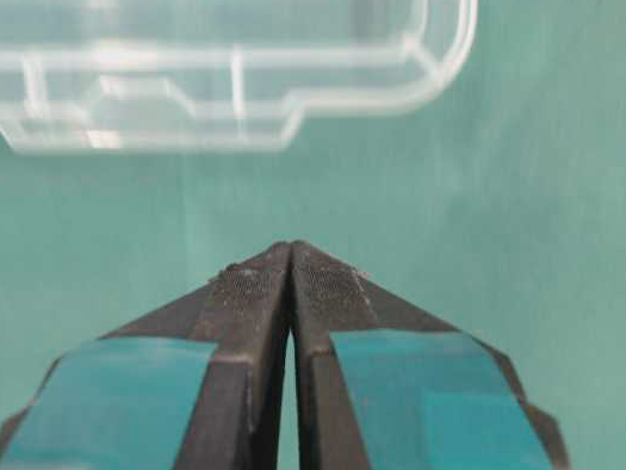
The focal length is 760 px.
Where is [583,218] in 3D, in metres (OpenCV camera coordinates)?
(0.092, -0.005, 0.262)

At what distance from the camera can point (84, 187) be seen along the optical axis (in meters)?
0.26

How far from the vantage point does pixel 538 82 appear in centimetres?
24.9

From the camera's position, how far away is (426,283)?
26.9cm

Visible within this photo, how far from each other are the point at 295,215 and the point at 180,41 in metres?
0.07

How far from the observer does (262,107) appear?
9.88 inches

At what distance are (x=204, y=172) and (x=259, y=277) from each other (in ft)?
0.47

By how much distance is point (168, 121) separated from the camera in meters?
0.25

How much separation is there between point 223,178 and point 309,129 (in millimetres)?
34

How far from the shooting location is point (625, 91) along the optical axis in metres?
0.25

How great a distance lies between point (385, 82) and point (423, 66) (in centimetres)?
1.3

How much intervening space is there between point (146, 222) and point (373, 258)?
0.264 ft

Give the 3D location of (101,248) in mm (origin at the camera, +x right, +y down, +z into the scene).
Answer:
(-75, 5, 265)

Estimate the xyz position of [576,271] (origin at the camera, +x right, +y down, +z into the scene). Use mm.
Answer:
(91, 13, 267)

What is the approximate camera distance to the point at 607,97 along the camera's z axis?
0.822ft

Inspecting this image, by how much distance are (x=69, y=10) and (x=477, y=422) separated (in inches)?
8.38

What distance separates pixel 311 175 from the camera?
0.26 metres

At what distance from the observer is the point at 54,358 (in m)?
0.28
